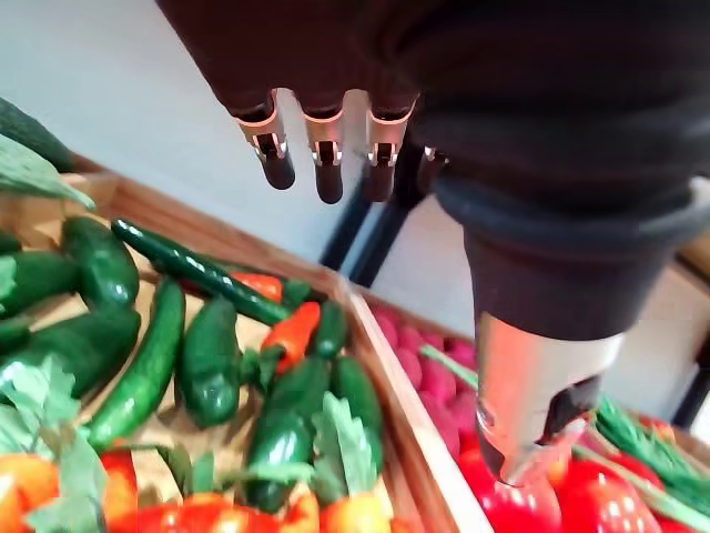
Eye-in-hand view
depth margin point [485, 380] over point [458, 212]:
3 cm
camera-to-point [245, 91] distance:
9 cm
measured depth of point [523, 375]:
9 cm
point [470, 160] camera distance:
6 cm
lens-to-point [524, 369] distance:
9 cm
